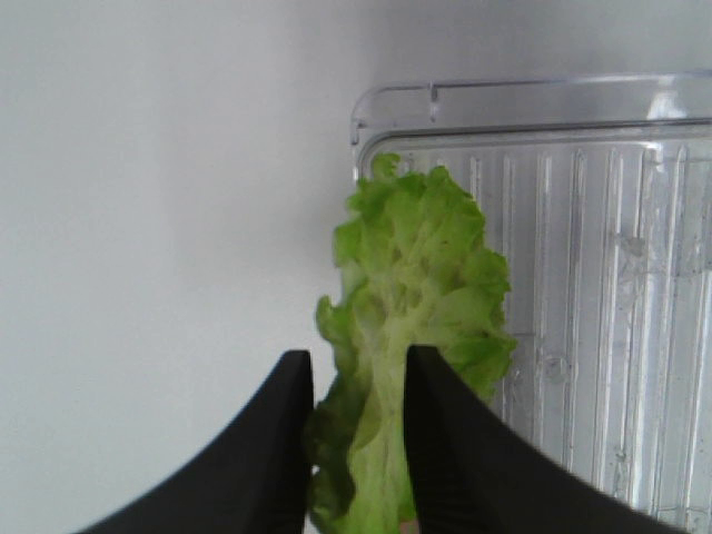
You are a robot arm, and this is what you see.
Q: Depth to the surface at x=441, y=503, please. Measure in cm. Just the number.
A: 8.5
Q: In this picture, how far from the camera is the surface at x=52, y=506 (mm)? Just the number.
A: 211
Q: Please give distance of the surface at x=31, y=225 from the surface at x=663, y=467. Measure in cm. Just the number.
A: 24.2
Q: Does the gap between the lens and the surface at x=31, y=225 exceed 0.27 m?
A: No.
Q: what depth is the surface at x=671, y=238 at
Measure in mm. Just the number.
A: 187
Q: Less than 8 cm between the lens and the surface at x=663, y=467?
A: No.
